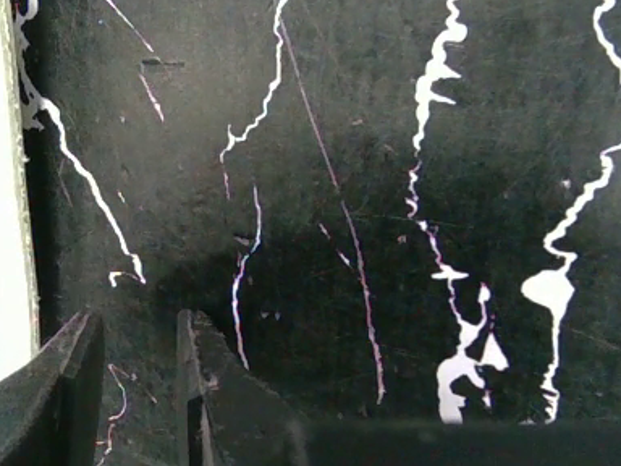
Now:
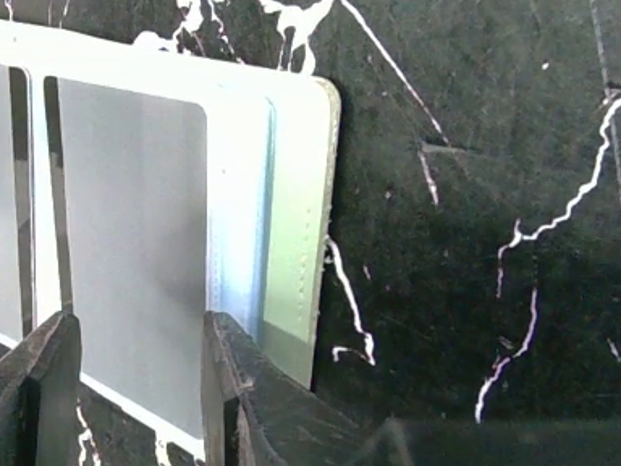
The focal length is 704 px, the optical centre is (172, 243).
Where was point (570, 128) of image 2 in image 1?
[251, 32]
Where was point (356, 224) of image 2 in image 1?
[103, 151]
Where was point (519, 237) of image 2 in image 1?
[233, 139]
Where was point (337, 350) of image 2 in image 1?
[113, 275]
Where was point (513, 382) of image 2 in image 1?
[255, 275]
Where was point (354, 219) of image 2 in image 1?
[101, 146]
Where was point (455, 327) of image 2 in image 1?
[201, 234]
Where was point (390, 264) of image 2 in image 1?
[138, 185]
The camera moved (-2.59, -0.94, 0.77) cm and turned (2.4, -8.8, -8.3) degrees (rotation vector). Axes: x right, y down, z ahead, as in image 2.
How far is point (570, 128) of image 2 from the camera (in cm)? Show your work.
Match in image 1: (251, 32)
Lens distortion: small
With the camera's turn undone = (251, 32) rotated by (-2.4, 8.8, 8.3) degrees = (390, 79)
Disparity in x = 390 - 570 = -180 px
Pixels from centre = 390 - 172 = 218 px
Depth = (focal length * move right - pixels from centre * move ahead) / disparity = (704 * (-2.59) - 218 * 0.77) / (-180) = (-1823.36 - 167.86) / (-180) = -1991.22 / (-180) = 11.1 cm
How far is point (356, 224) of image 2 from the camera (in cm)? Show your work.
Match in image 1: (103, 151)
Lens distortion: small
With the camera's turn undone = (103, 151) rotated by (-2.4, 8.8, 8.3) degrees = (223, 180)
Disparity in x = 223 - 356 = -133 px
Pixels from centre = 223 - 172 = 51 px
Depth = (focal length * move right - pixels from centre * move ahead) / disparity = (704 * (-2.59) - 51 * 0.77) / (-133) = (-1823.36 - 39.27) / (-133) = -1862.63 / (-133) = 14.0 cm
